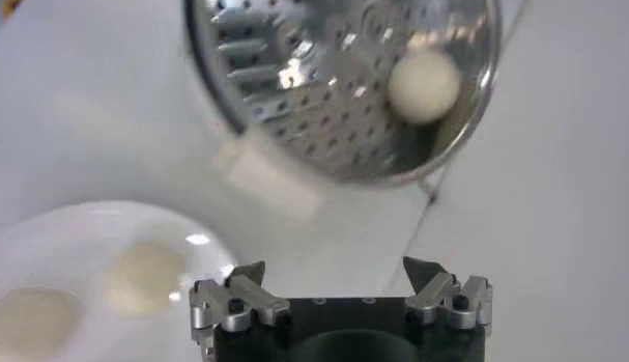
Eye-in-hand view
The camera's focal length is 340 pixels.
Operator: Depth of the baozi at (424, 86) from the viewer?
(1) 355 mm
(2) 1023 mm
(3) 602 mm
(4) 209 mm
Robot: 1
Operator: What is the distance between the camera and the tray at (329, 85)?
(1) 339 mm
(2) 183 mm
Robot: 1
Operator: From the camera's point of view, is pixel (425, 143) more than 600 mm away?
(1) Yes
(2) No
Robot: 2
